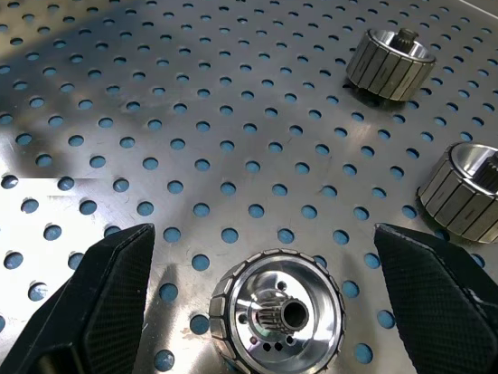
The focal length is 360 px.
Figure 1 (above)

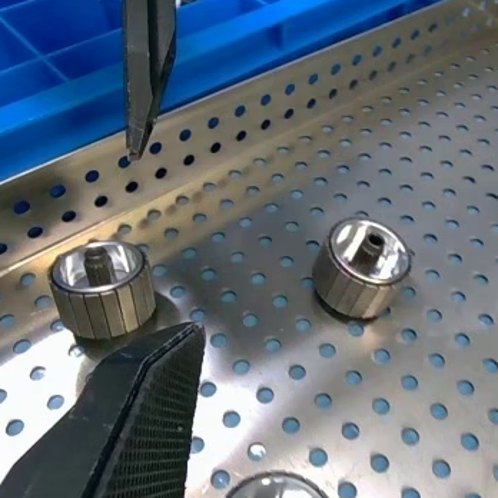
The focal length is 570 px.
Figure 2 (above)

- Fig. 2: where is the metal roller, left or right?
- left
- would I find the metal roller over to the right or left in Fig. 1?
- right
